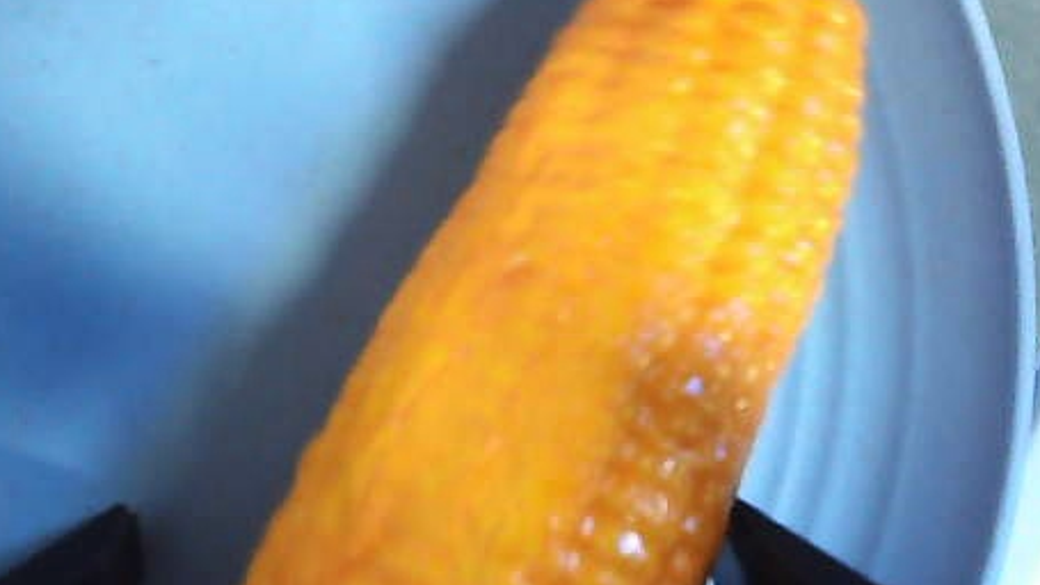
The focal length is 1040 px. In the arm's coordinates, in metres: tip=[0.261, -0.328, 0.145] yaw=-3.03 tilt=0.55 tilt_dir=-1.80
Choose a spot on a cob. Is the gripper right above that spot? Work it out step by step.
Cob: pixel (430, 519)
Spot straight below the gripper: (437, 529)
Gap right in the image ≈ -0.006 m
Gap up in the image ≈ 0.003 m
Image right, in the arm's axes = (cos(yaw), sin(yaw)) = (cos(-3.03), sin(-3.03)) = (-0.994, -0.111)
Image up, in the arm's axes = (-sin(yaw), cos(yaw)) = (0.111, -0.994)
Move = gap right × image right + gap up × image up = -0.006 × (-0.994, -0.111) + 0.003 × (0.111, -0.994) = (0.006, -0.002) m
New position = tip + move = (0.261, -0.328) + (0.006, -0.002) = (0.267, -0.330) m
Distance to move = √(0.006² + (-0.002)²) = 0.006 m
Lined up (within 0.02 m)? 0.006 < 0.02, so yes
